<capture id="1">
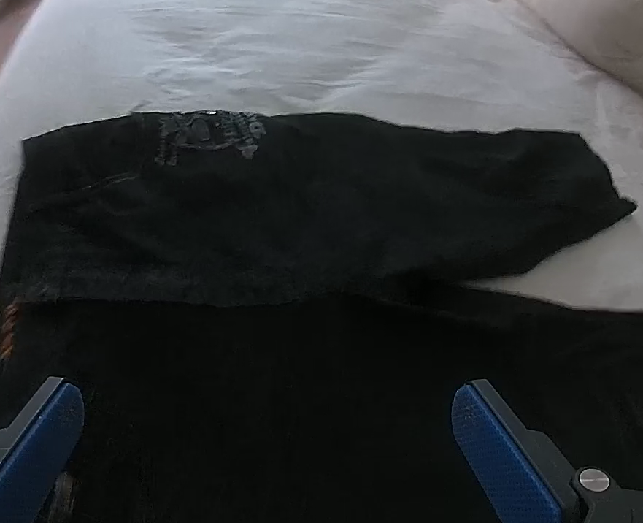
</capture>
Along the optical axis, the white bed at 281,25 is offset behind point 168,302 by 31.5 cm.
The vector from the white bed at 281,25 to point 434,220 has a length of 40.8 cm.
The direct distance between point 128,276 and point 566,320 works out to 38.7 cm.
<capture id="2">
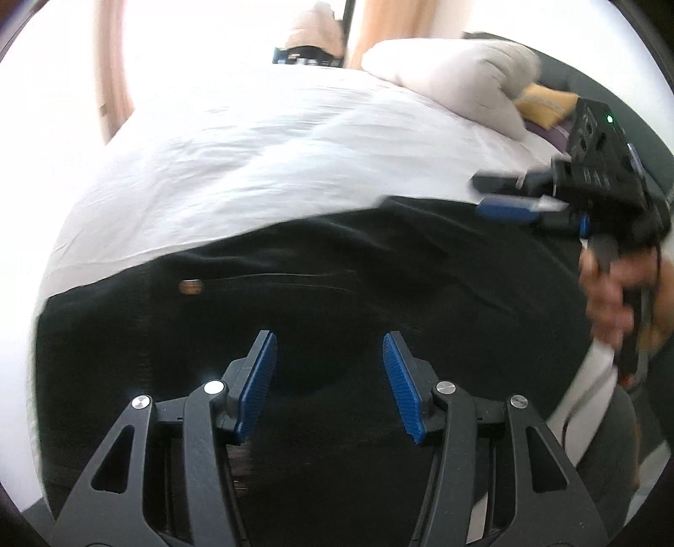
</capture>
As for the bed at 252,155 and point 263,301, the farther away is the bed at 252,155.
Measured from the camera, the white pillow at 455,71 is 73.0 cm away.
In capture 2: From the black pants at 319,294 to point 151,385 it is 12.5 cm.
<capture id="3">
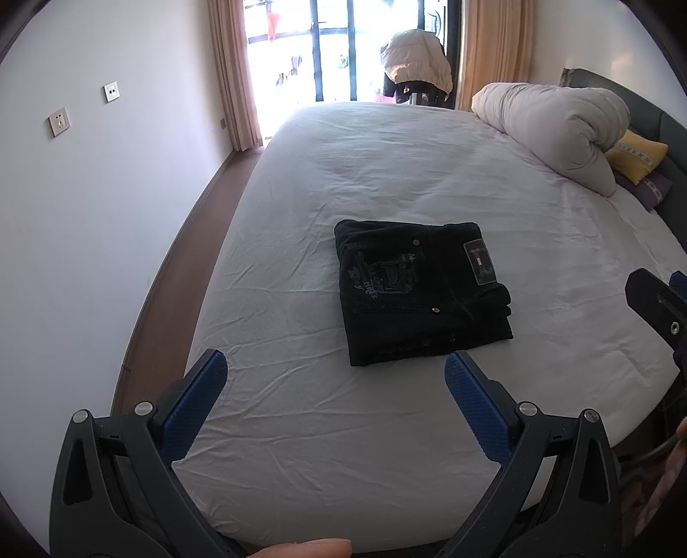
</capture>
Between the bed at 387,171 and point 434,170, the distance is 14.8 cm.
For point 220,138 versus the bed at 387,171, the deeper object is point 220,138.
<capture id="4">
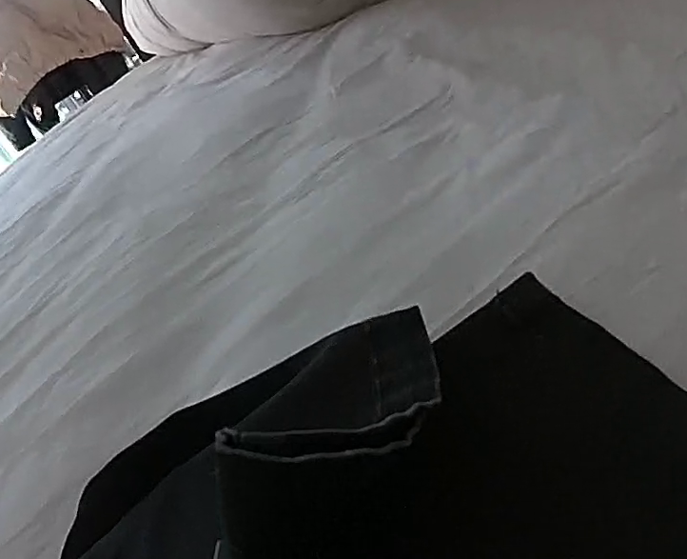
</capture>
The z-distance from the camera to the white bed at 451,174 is 40.8 cm.
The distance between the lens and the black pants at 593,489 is 18.0 cm.
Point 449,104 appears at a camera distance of 50.3 cm.
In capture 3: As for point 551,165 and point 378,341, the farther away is point 551,165.
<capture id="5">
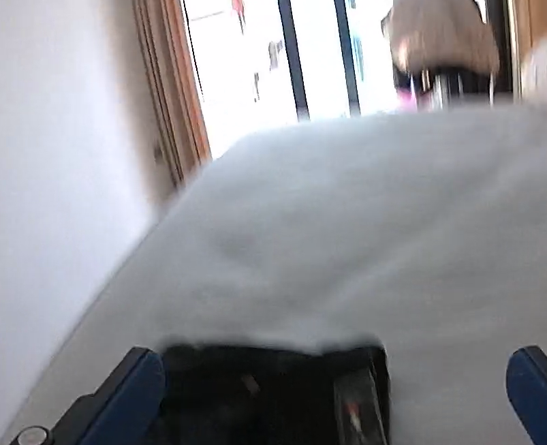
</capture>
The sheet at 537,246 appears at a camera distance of 55.6 cm.
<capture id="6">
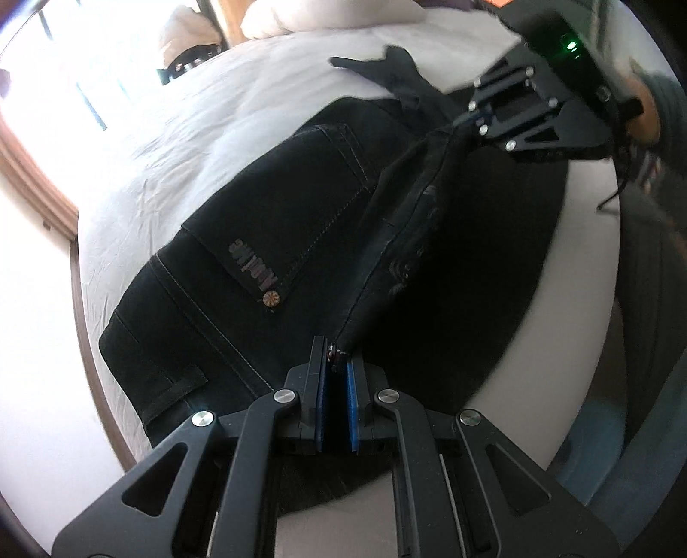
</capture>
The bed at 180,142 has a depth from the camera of 37.3 cm.
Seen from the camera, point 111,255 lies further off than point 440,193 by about 10.4 cm.
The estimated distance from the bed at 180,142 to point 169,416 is 45.3 cm.
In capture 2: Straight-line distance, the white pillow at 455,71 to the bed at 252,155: 98.4 cm.
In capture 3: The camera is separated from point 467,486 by 22.0 cm.
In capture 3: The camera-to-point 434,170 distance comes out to 70.0 cm.
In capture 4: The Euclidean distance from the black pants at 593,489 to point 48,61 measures 221.8 cm.
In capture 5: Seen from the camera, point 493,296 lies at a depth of 48.6 cm.
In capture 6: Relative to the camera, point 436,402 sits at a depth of 13.3 cm.
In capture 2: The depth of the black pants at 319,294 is 17.4 cm.
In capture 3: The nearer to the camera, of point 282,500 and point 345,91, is point 282,500.
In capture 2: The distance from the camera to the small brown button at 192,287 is 15.8 cm.
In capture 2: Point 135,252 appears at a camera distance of 18.3 cm.
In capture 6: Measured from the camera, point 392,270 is 14.4 cm away.
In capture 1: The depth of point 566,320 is 38.9 cm.
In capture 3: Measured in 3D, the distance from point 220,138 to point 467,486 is 257.4 cm.
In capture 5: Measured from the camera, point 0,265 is 124.0 cm away.
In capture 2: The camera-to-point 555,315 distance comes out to 21.5 cm.
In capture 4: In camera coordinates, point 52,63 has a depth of 187.5 cm.
